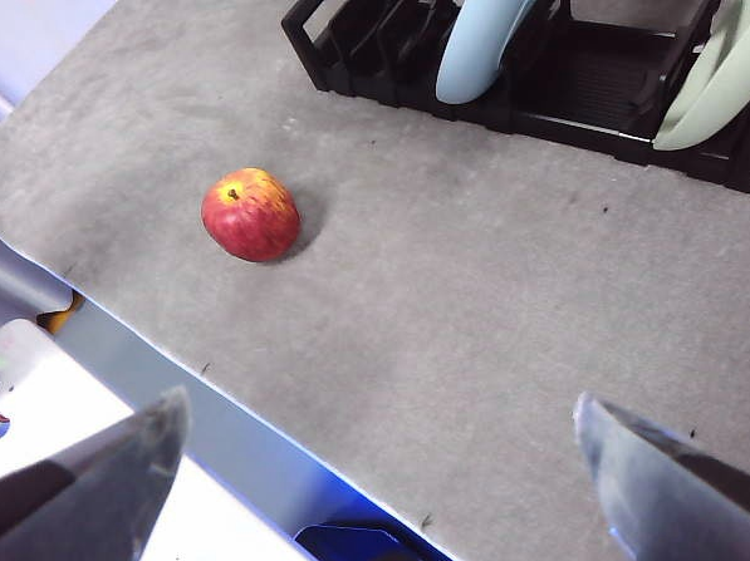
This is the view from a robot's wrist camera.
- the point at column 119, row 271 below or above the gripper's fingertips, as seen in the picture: above
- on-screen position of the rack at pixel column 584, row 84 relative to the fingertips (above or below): above
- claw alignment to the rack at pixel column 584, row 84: 161 mm to the right and 68 mm up
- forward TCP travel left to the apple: 317 mm
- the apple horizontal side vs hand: left
